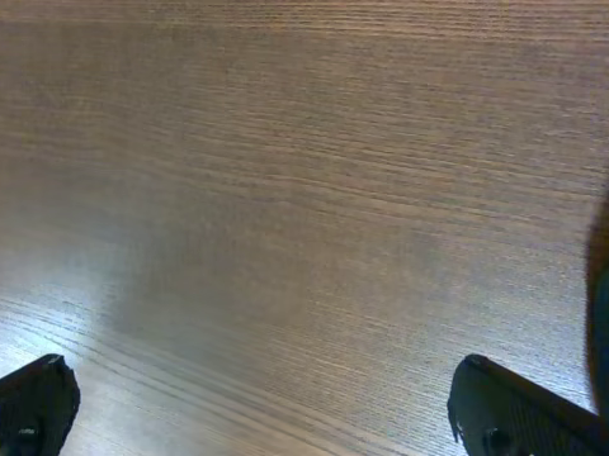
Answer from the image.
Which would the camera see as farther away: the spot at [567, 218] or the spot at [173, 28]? The spot at [173, 28].
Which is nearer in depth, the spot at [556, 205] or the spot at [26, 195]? The spot at [556, 205].
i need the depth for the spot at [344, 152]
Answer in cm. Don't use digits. Twenty-five centimetres.
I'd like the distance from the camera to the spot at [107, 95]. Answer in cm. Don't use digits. Twenty-nine centimetres.
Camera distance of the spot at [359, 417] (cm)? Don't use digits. Twenty-eight centimetres.
